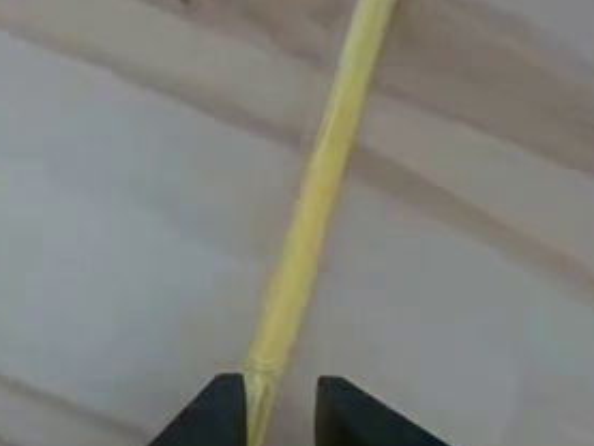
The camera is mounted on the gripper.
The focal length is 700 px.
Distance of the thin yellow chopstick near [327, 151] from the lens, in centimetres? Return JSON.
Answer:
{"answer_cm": 14.1}
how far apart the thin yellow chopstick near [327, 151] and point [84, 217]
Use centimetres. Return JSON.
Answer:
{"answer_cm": 4.9}
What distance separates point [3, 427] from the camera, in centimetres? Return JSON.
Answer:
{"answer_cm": 11.2}
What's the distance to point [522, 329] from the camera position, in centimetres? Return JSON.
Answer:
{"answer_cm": 13.4}
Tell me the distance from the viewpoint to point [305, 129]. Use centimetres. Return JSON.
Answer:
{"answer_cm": 14.3}
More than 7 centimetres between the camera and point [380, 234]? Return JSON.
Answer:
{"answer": true}
